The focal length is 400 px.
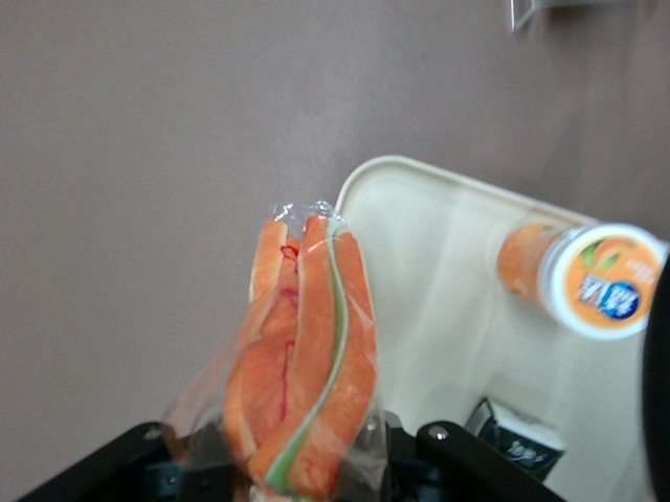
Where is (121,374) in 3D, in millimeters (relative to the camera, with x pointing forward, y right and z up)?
(294, -160, -91)

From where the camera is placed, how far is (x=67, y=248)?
0.940ft

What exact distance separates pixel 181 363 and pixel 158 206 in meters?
0.114

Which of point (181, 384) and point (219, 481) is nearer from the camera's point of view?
point (219, 481)

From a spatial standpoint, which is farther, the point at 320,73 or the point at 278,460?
the point at 320,73

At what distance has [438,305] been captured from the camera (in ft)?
0.891

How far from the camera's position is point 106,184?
0.918ft

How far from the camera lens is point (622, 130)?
0.837 feet

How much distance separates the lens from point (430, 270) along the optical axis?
0.269 metres

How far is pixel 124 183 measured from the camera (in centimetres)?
27.9

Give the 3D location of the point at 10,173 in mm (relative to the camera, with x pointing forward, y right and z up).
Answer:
(283, -233, 56)

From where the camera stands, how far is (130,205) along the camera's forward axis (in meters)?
0.281

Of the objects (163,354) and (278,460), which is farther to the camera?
(163,354)

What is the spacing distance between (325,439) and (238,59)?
250mm

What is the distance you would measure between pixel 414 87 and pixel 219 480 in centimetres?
24.6

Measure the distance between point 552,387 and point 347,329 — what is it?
0.217 meters

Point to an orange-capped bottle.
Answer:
(581,276)

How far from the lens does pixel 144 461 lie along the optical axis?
0.099m
